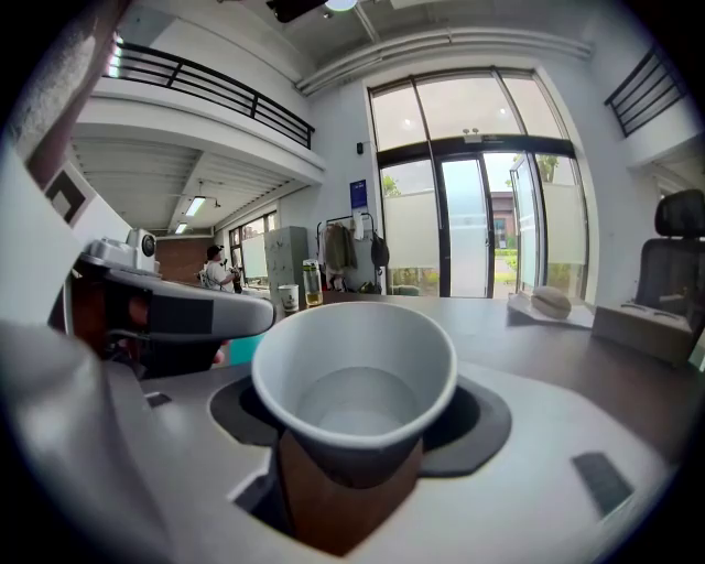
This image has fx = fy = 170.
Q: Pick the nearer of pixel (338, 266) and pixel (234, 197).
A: pixel (338, 266)
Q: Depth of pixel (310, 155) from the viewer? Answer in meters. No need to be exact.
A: 2.5
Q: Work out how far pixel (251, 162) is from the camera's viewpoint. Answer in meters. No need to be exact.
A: 1.9
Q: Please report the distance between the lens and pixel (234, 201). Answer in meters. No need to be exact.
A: 3.6
